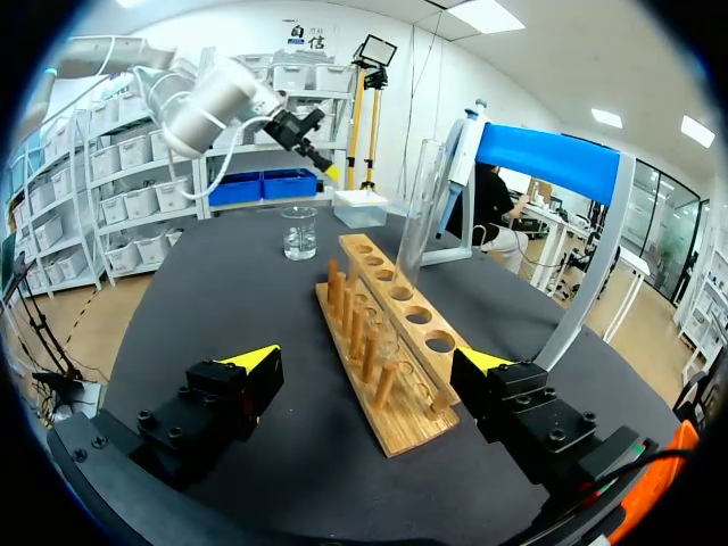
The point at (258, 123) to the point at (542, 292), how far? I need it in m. 0.65
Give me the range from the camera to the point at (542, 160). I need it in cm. 22
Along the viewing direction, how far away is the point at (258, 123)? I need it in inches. 15
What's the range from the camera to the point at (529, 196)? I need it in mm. 1541
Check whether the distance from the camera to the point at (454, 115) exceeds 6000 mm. No.
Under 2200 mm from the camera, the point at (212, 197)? Yes.
